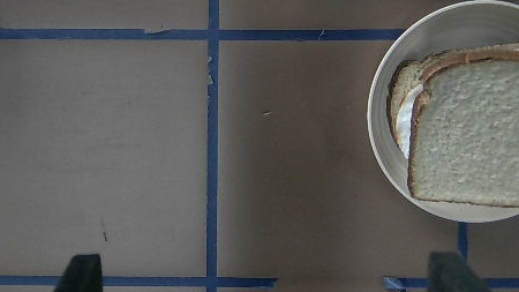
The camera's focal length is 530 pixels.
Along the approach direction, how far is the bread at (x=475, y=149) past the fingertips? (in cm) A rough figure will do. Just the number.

28

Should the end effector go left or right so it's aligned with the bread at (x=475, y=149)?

right

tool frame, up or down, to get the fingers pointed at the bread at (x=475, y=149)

down

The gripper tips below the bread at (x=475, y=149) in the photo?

yes

